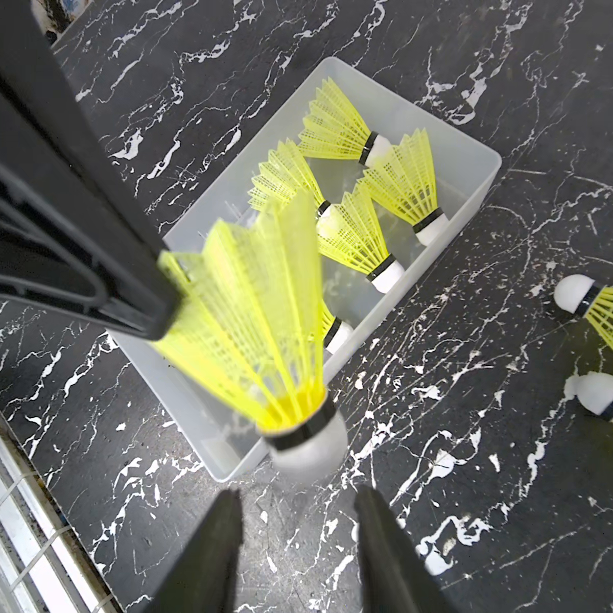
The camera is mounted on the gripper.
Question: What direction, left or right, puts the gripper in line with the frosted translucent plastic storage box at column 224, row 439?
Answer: Left.

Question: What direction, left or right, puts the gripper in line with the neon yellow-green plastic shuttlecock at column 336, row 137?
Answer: Right.

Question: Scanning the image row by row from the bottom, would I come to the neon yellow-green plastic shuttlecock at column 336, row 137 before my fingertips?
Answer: No.

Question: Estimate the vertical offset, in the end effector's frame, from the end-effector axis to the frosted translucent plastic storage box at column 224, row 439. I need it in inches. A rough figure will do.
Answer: Down by 5 in.

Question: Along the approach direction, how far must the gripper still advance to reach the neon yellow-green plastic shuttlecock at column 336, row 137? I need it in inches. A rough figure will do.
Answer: Around 10 in.

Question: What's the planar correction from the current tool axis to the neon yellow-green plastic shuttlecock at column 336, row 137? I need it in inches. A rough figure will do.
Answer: Right by 1 in, up by 3 in.

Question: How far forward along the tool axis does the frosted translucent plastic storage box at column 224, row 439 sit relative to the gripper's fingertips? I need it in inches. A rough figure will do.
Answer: Around 6 in.

